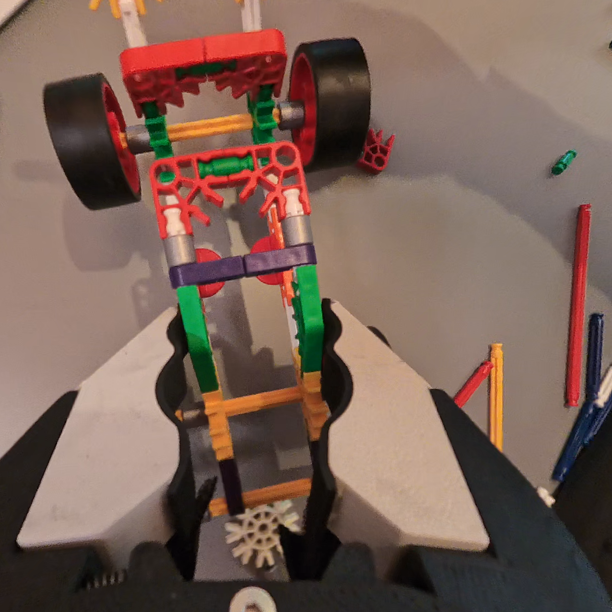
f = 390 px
For the surface at <93, 596> versus the surface at <256, 18>, the deeper object is the surface at <256, 18>.
In the comparison between the surface at <413, 88> and the surface at <52, 466>, the closer to the camera is the surface at <52, 466>.
Of the surface at <468, 8> and the surface at <444, 468>, nearest the camera position is the surface at <444, 468>.
In this image, the depth of the surface at <299, 487> is roughly 0.145 m.
